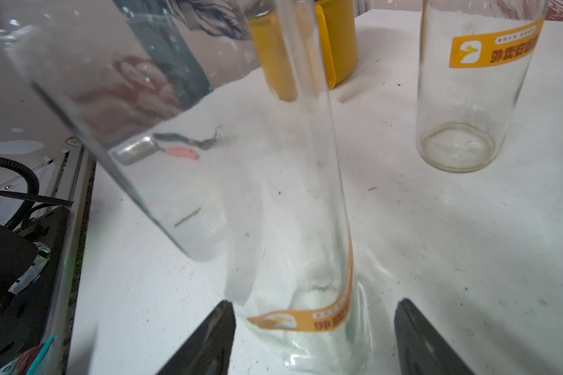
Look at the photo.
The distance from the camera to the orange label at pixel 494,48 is 15 cm.
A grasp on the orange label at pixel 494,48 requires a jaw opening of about 2 cm.
